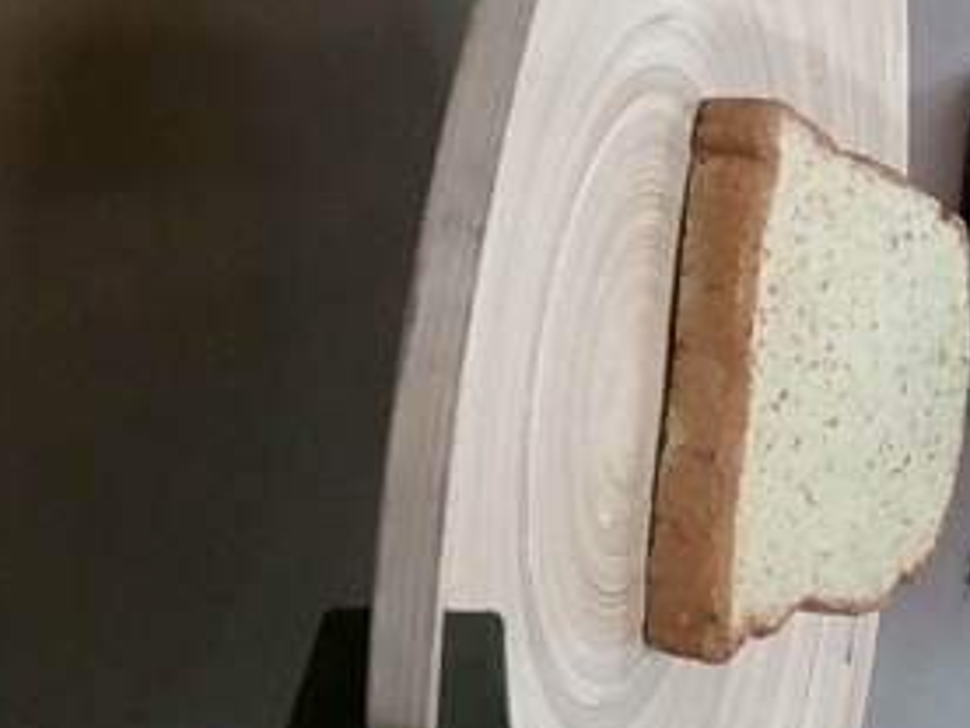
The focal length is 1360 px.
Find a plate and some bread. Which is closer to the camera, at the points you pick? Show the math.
Plate: at (681, 61), depth: about 26.2 cm
Bread: at (814, 365), depth: about 28.9 cm
Depths: 26.2 < 28.9
Closer: plate
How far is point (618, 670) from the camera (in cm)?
25.3
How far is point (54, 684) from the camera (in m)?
0.242
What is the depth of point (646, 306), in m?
0.264
